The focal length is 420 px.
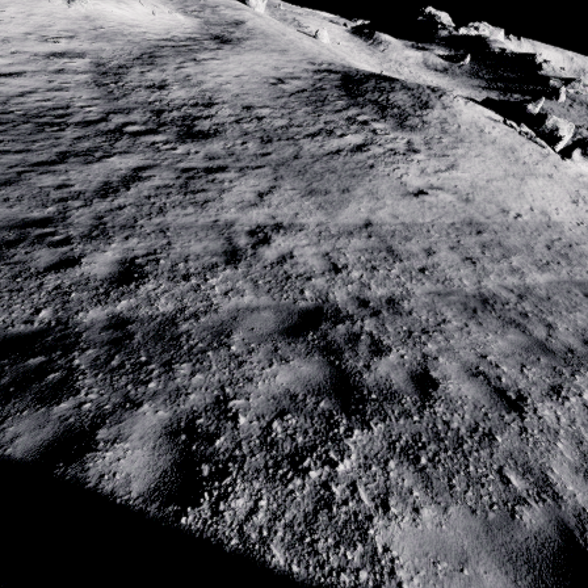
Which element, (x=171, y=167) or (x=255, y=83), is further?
(x=255, y=83)

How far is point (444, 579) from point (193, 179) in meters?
11.3

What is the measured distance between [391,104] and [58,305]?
26.0 m

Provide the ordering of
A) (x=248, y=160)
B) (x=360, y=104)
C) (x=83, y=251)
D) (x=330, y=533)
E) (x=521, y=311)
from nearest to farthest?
(x=330, y=533) < (x=83, y=251) < (x=521, y=311) < (x=248, y=160) < (x=360, y=104)

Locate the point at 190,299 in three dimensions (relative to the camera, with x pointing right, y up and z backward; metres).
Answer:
(-1.64, -0.07, -6.63)

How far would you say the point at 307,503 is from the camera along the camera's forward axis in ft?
11.8

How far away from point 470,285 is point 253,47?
36432mm

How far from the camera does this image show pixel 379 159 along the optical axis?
1782cm

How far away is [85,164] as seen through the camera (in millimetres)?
11555

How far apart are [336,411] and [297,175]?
1112cm

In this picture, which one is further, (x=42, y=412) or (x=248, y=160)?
(x=248, y=160)

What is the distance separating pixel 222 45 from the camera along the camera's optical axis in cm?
3546

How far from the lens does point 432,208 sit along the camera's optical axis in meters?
14.1

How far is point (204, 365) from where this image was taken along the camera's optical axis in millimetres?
5035

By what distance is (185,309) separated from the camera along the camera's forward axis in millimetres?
6383

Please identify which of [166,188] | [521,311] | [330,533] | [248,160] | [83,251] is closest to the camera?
[330,533]

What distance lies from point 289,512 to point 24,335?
3.87 metres

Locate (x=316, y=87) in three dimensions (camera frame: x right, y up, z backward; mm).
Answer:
(1567, 14362, -27910)

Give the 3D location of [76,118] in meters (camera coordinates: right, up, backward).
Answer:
(-8.59, 6.93, -15.74)

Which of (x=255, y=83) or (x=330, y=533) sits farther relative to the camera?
(x=255, y=83)

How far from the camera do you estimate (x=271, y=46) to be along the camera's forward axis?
40095mm

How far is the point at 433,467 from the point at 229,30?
166ft

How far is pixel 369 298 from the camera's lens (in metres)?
7.93
